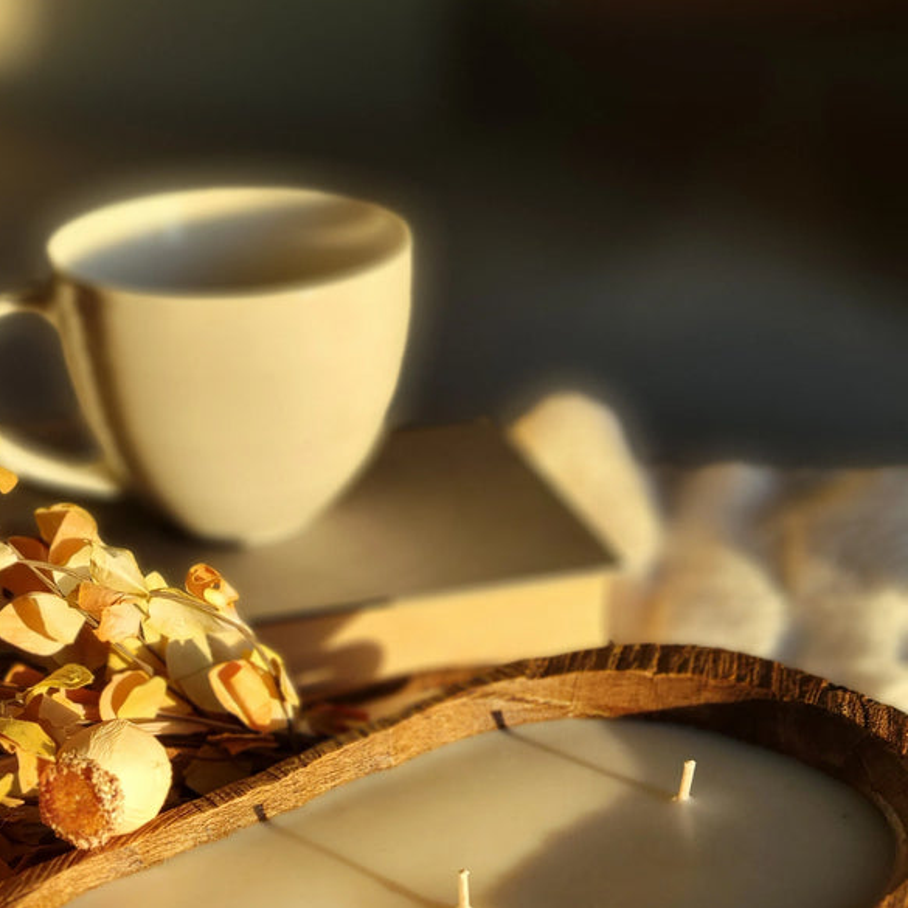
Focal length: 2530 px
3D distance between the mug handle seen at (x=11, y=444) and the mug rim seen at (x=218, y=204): 0.084 meters
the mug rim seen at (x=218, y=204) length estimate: 0.095 meters
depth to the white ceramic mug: 0.609 meters
